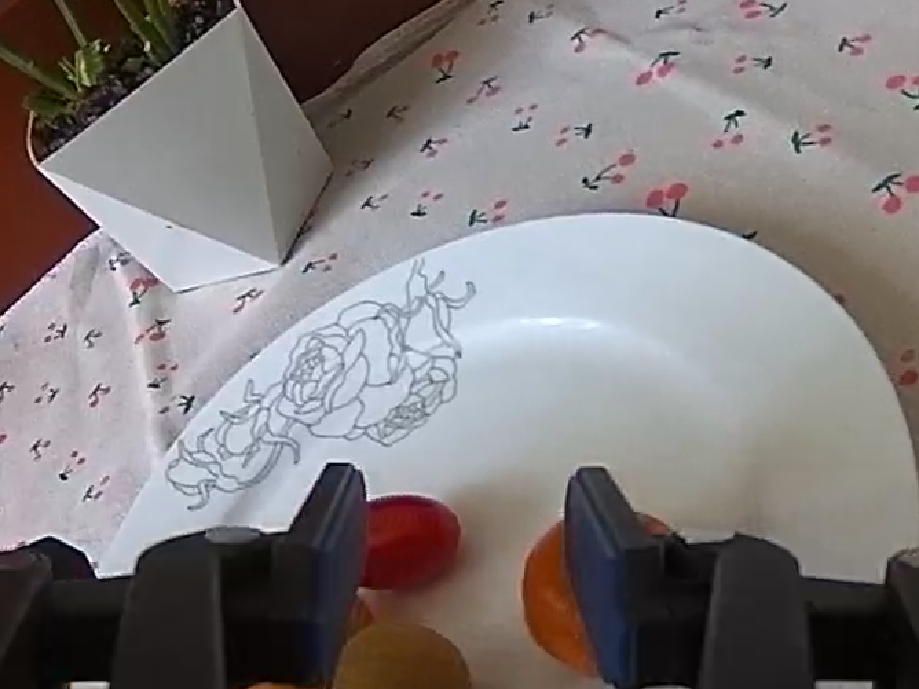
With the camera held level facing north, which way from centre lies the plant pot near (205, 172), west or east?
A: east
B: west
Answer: B
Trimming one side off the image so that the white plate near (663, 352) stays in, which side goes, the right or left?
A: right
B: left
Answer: B
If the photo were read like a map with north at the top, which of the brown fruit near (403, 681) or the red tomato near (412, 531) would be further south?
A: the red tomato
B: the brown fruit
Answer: B
